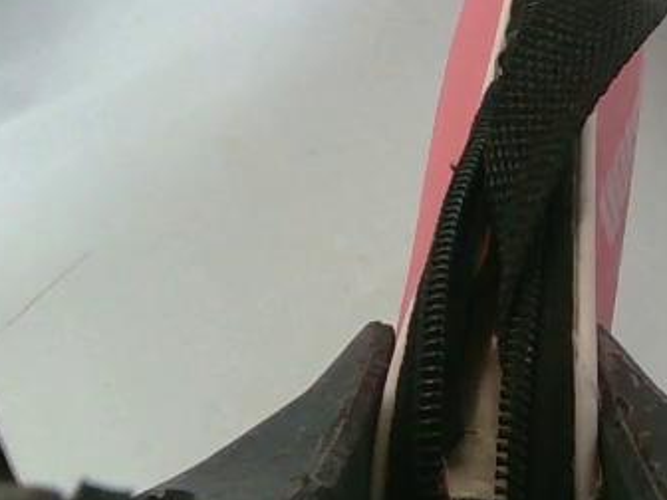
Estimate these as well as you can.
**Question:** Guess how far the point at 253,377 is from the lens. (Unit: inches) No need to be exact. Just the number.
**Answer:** 17

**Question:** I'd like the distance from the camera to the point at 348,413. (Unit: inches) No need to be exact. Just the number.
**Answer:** 4

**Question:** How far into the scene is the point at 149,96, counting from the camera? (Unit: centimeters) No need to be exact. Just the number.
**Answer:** 52

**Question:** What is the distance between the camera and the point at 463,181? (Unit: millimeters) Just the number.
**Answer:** 115

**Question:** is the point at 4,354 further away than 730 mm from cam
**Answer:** No.

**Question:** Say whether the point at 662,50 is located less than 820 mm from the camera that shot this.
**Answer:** Yes.

